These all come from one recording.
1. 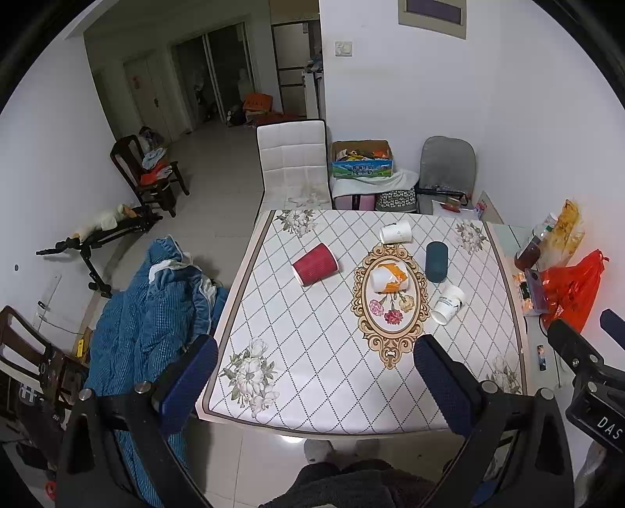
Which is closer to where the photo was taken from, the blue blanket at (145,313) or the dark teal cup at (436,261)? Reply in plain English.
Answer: Closer: the dark teal cup
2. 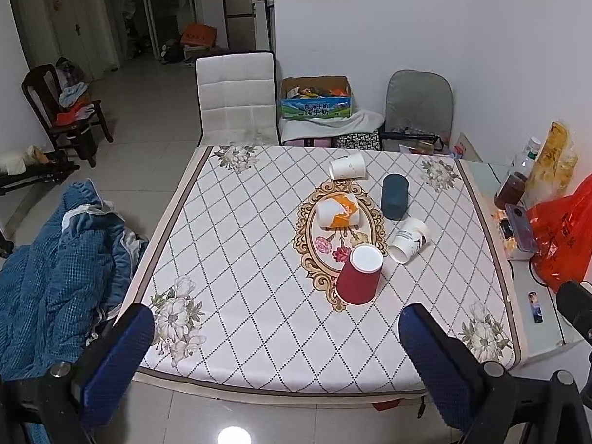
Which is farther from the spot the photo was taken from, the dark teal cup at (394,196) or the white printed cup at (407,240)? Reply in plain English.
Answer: It would be the dark teal cup.
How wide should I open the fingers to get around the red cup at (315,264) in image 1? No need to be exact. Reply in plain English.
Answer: Something like 0.12 m.
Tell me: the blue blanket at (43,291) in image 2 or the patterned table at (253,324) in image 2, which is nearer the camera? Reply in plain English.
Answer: Looks like the patterned table.
